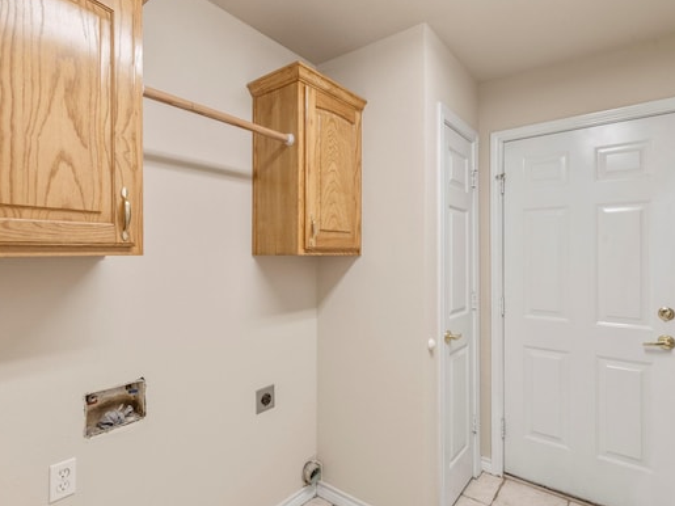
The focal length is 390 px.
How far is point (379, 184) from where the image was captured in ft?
6.55

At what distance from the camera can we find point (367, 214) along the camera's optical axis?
2.03m

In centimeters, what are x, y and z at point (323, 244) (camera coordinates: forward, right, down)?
(181, -6, -4)

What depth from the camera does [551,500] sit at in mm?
2127

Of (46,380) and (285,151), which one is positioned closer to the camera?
(46,380)

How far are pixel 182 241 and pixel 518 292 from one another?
1.88 metres

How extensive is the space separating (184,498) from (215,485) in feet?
0.48

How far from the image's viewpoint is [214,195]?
1.73 metres

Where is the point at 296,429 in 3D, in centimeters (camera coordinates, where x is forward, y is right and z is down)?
(210, -22, 95)

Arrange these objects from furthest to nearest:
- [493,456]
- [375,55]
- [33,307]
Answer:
[493,456]
[375,55]
[33,307]

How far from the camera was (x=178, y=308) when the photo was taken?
1.59 m

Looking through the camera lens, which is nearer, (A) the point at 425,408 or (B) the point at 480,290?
(A) the point at 425,408

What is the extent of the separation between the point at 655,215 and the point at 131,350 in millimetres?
2441

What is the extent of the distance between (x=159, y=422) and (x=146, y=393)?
13 centimetres

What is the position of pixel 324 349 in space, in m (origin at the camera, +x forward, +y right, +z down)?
(2.20, -0.07, 0.54)

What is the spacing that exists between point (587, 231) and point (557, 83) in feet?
2.79

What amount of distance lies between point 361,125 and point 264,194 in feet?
2.09

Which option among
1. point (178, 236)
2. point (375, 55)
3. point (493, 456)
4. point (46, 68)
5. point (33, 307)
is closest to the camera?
point (46, 68)

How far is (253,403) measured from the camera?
1877mm

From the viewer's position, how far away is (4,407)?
3.80 ft

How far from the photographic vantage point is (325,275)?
2204 millimetres

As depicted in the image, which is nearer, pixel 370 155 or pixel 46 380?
pixel 46 380

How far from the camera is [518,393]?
2.34 meters
